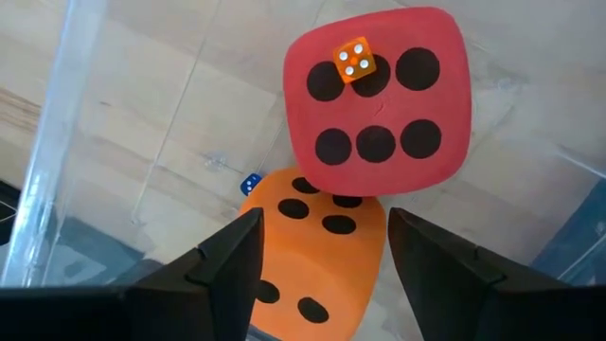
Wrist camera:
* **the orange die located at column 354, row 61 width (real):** 1.4 cm
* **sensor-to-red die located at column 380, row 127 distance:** 13.4 cm
